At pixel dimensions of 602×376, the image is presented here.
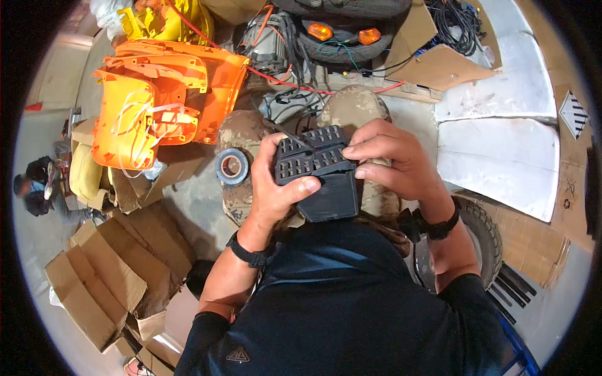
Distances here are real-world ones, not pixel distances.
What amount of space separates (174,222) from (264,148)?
0.977 meters

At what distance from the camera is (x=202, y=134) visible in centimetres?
59.3

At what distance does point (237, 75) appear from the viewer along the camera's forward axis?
0.525 meters

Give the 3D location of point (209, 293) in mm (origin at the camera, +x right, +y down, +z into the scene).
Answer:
(-176, 188, 285)

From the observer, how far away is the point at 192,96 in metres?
0.467

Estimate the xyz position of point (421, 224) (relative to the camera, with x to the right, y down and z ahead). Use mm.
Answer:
(191, 55, 273)

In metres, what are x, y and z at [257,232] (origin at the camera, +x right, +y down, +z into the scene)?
(-0.074, 0.063, 0.282)

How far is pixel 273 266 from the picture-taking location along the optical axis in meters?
0.292

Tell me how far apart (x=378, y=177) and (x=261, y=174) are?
0.498ft

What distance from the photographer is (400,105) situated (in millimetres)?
773

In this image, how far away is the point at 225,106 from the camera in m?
0.583

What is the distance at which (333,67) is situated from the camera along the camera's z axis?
0.629 meters

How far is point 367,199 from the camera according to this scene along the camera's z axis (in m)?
0.391

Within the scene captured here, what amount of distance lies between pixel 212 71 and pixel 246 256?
572 millimetres

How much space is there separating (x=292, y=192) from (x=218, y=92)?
1.758 feet

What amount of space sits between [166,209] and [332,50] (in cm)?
109.3

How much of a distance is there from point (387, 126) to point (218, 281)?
0.353 meters

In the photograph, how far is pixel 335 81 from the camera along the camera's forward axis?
665mm
